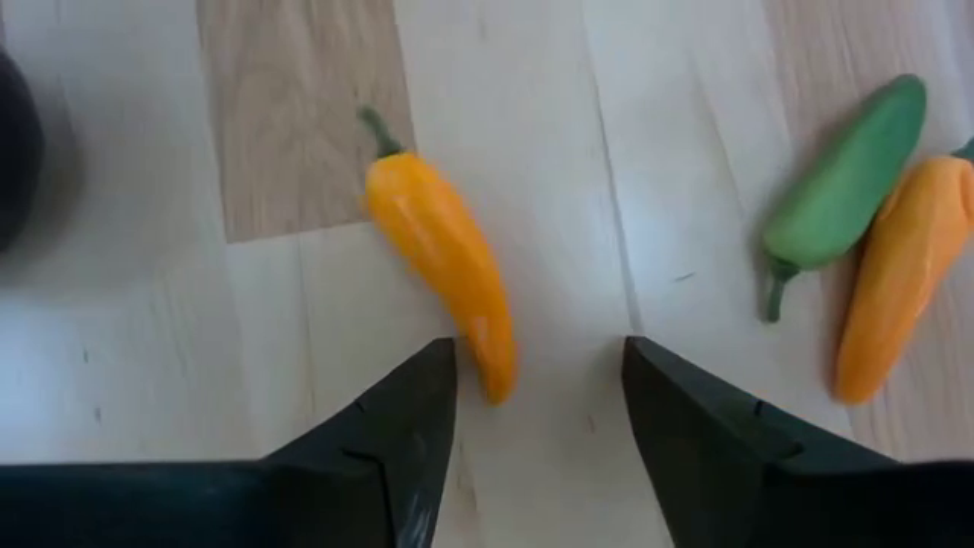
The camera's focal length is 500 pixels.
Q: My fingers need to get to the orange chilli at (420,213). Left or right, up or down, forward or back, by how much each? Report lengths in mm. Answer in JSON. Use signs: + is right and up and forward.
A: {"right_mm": -25, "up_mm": 32, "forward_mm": 2}
